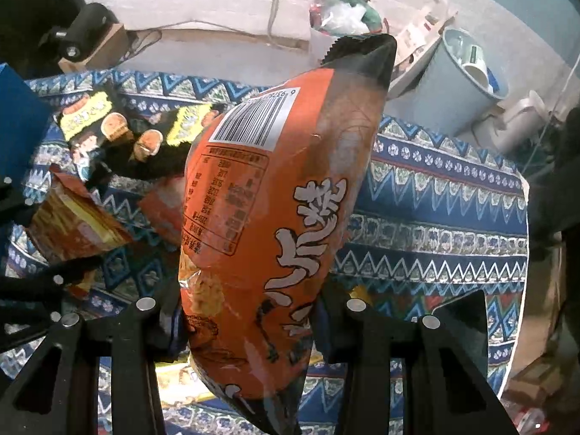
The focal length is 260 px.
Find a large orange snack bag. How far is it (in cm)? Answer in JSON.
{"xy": [275, 221], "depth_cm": 7.5}
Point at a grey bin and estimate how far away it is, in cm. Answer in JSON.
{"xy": [457, 86], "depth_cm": 45.0}
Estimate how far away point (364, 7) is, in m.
0.475
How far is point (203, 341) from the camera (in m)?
0.078
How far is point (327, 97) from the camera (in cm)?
7.5
